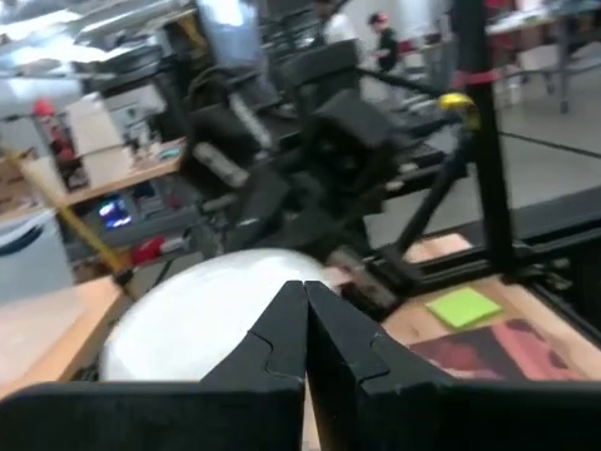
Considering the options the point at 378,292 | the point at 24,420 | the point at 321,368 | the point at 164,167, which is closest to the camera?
the point at 24,420

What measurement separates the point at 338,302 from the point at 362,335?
0.053ft

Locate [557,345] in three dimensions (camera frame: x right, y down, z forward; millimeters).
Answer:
(301, 141, 493)

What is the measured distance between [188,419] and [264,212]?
233 mm

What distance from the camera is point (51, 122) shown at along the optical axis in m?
2.182

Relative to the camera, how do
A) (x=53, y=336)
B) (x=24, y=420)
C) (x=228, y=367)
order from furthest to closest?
1. (x=53, y=336)
2. (x=228, y=367)
3. (x=24, y=420)

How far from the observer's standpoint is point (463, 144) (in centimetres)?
59.6

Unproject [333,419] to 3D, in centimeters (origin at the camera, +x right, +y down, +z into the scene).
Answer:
(0.6, 3.6, 7.5)

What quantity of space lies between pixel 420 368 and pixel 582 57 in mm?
4960

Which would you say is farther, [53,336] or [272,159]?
[53,336]

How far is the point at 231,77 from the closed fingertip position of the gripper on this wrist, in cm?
46.4

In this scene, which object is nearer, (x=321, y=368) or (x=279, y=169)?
(x=321, y=368)

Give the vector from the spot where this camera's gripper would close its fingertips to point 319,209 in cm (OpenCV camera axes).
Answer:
(1.0, -3.0, 16.6)

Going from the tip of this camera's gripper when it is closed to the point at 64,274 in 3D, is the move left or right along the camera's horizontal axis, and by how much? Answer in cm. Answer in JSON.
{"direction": "left", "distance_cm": 51.2}

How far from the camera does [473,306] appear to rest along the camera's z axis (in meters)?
0.600

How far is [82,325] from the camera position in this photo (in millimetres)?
850

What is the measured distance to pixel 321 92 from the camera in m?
0.335

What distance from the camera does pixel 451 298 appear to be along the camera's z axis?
629 millimetres

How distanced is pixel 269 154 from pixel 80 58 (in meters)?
4.202

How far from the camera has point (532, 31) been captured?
3.892 metres

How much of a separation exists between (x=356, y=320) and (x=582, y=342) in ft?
1.744

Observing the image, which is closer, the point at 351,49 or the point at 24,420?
the point at 24,420

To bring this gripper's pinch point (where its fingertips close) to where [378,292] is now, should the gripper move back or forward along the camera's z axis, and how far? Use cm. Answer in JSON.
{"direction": "forward", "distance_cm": 16.4}

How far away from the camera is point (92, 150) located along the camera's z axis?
6.172 ft

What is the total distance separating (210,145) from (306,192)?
0.255 feet

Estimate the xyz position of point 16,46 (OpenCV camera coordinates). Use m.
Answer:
(-2.582, -1.625, 3.475)

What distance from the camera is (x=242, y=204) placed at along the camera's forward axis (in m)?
0.274
